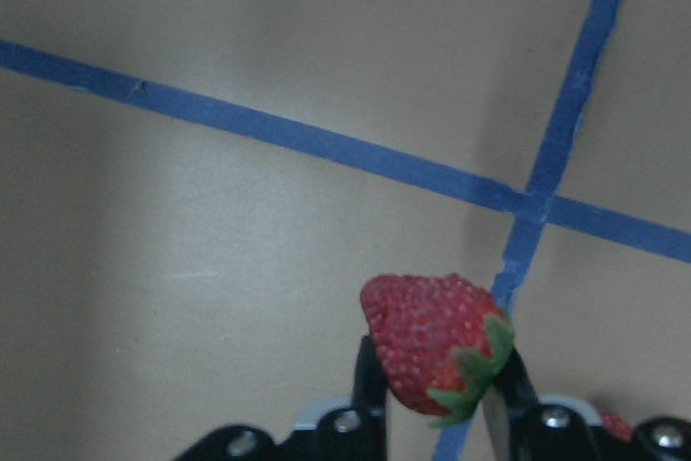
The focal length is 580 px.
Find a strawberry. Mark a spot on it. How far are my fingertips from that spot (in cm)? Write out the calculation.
Where the fingertips would meet: pixel (435, 372), depth ≈ 16.0 cm
Strawberry: pixel (443, 339), depth ≈ 12.0 cm
Forward = object depth - fingertip depth = 12.0 - 16.0 = -4.0 cm
Right of the fingertips ≈ -0.1 cm
Down from the fingertips ≈ -2.1 cm
Total distance = √(forward² + right² + down²) = √((-4.0)² + (-0.1)² + (-2.1)²) = 4.5 cm
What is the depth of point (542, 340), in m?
0.200
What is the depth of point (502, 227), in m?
0.192
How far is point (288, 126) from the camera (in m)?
0.191
